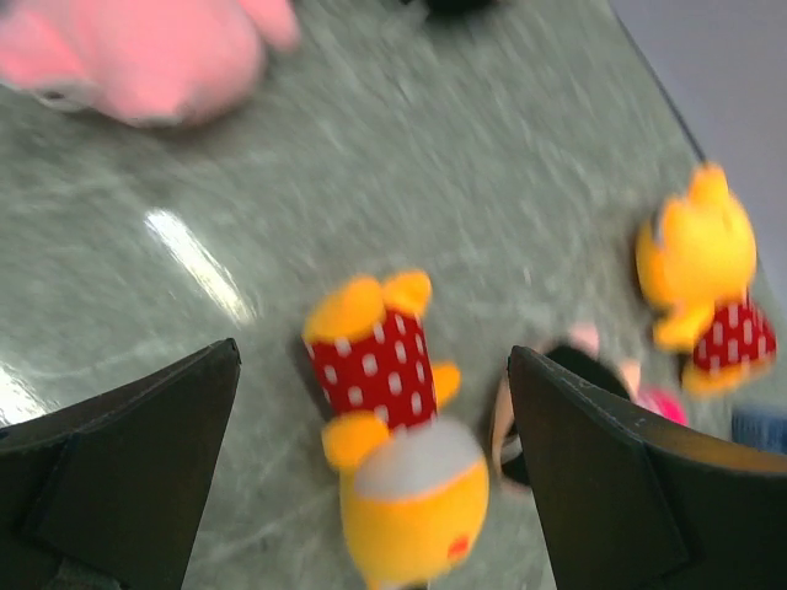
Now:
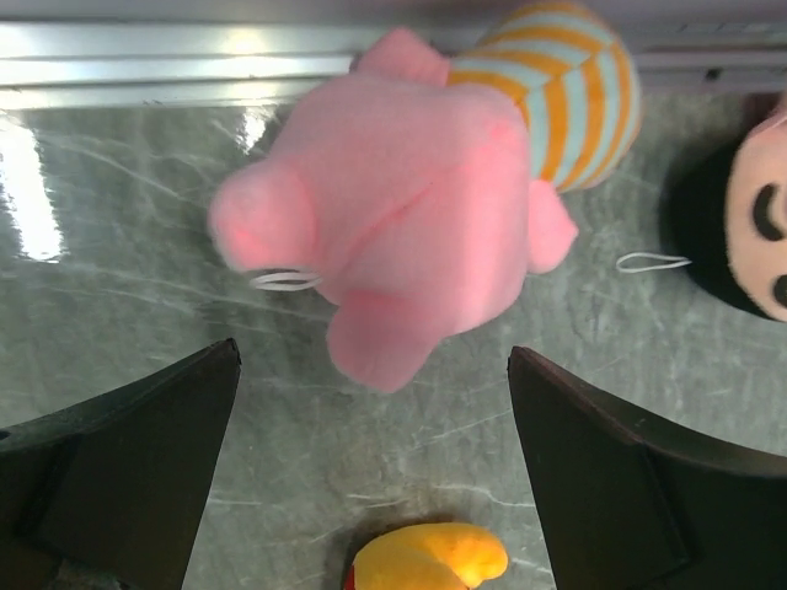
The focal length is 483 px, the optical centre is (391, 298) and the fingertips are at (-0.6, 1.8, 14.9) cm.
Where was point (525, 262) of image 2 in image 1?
[245, 19]
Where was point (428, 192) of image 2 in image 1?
out of view
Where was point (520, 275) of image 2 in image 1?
[248, 35]
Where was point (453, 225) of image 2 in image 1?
out of view
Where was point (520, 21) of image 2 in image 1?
out of view
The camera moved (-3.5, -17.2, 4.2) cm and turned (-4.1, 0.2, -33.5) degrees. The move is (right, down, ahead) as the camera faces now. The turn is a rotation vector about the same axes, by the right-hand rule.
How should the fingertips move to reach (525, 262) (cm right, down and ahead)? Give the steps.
In image 1: (245, 19)
Lens distortion: small
With the camera's turn undone = (245, 19) rotated by (4.1, -0.2, 33.5) degrees = (433, -65)
Parallax in y = -65 - 262 = -327 px
Pixels from centre = -65 - 298 = -363 px
Depth = (focal length * move down - pixels from centre * move ahead) / parallax = (483 * (-17.2) - (-363) * 4.2) / (-327) = (-8307.6 - (-1524.6)) / (-327) = -6783 / (-327) = 20.7 cm
Right of the camera = (x - centre x) * depth / focal length = (525 - 391) * 20.7 / 483 = 5.7 cm
Down from the camera = (y - centre y) * depth / focal length = (262 - 298) * 20.7 / 483 = -1.5 cm
From the fingertips = (right, down, depth) - fingertips = (5.7, -1.5, 20.7) - (-0.6, 1.8, 14.9) = (6.3, -3.3, 5.8) cm
Between the fingers? no
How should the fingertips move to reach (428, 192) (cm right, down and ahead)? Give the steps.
In image 1: out of view, so can't triangulate
Depth: about 15.7 cm
Right of the camera = (x - centre x) * depth / focal length = (428 - 391) * 15.7 / 483 = 1.2 cm
Down from the camera = (y - centre y) * depth / focal length = (192 - 298) * 15.7 / 483 = -3.4 cm
From the fingertips = (right, down, depth) - fingertips = (1.2, -3.4, 15.7) - (-0.6, 1.8, 14.9) = (1.8, -5.2, 0.8) cm
Between the fingers? no
